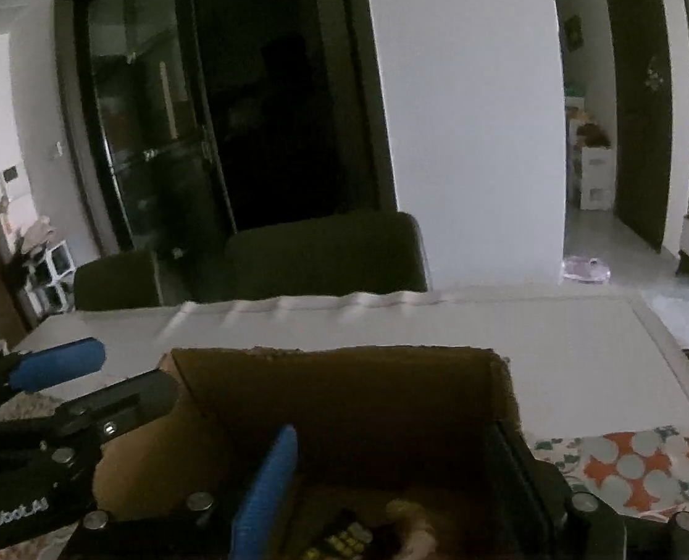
Operator: Give the depth of the surface at (662, 238) relative to the camera.
Robot: 6.4 feet
Operator: Any idea how far the surface at (662, 238) is from the surface at (610, 242)?
Robot: 1.4 feet
Operator: distance from the surface at (678, 193) to the surface at (526, 399)?
Robot: 7.9 feet
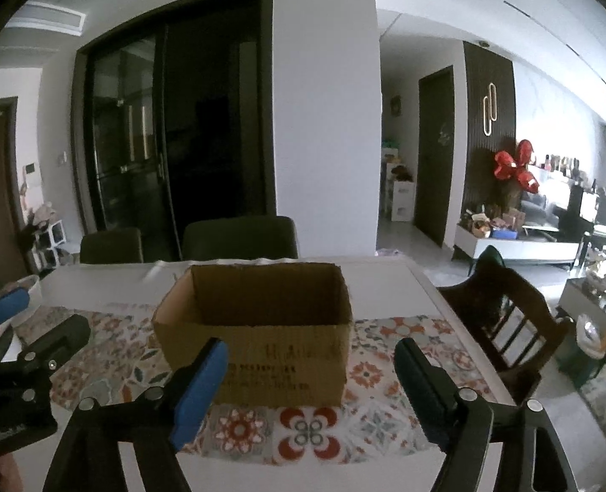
Operator: Give the depth of the surface at (428, 86) relative to the camera.
Robot: 8.5 feet
Operator: Any idea how far the surface at (359, 364) is from the surface at (383, 222)?
Robot: 11.0 feet
Operator: distance from the surface at (139, 167) to the surface at (418, 91)?
Robot: 11.1 feet
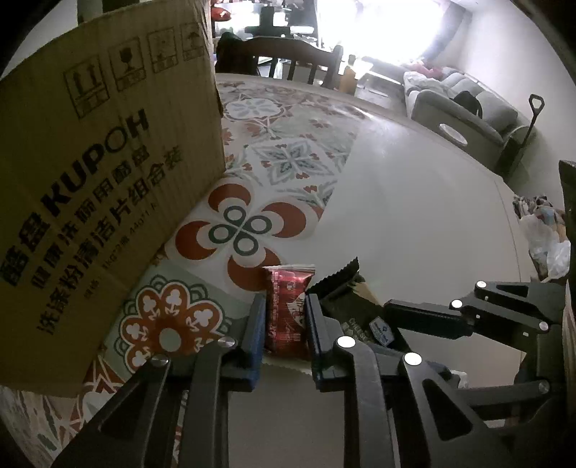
Operator: Give the depth of the surface at (413, 130) relative to the camera.
Robot: 0.9 feet
Operator: Any idea how far the surface at (459, 349) is from the surface at (232, 155)?
Robot: 0.9 feet
Operator: distance from the surface at (449, 143) to the surface at (413, 130)?
Robot: 0.3 feet
